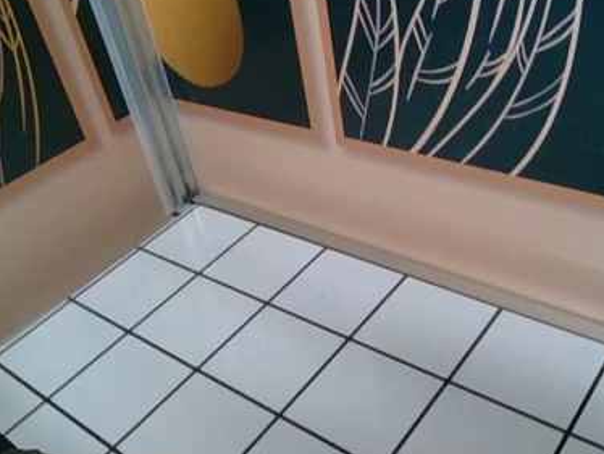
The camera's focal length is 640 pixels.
The vector from the surface at (536, 357) to the surface at (569, 312) has a length of 2.7 inches.
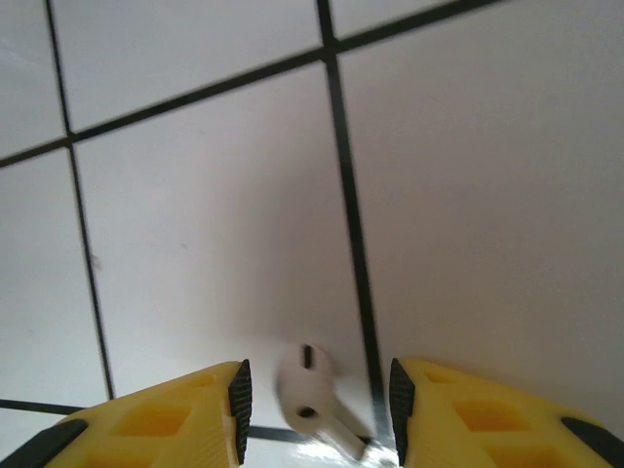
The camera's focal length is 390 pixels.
The vector from the surface at (391, 70) to the surface at (168, 241) has a length of 3.2 inches.
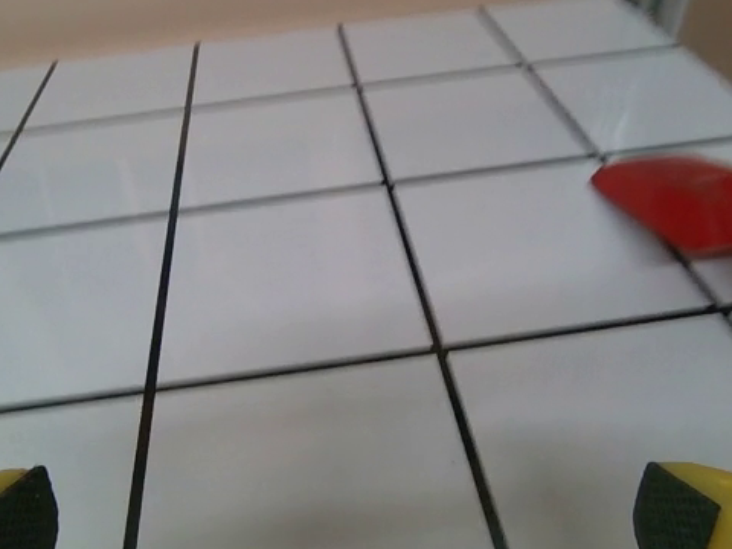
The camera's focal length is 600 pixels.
The vector from the surface at (200, 52) to the surface at (365, 255) has a length of 9.5 inches.
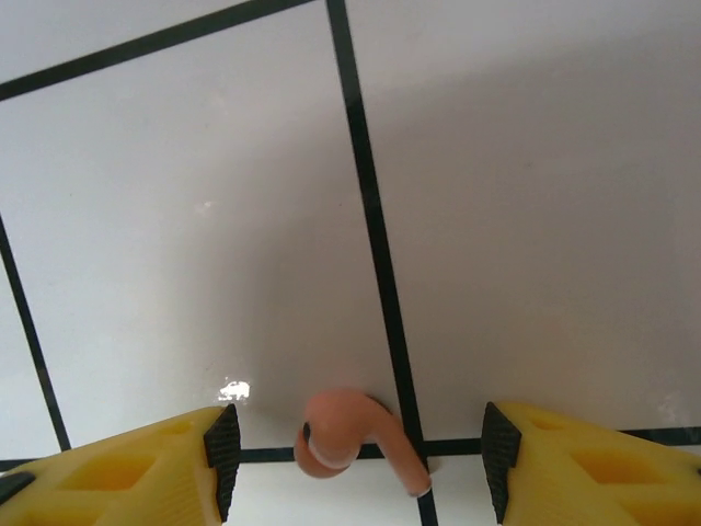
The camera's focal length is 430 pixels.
The vector from the surface at (49, 349) to the surface at (581, 236) has a length of 5.3 inches.
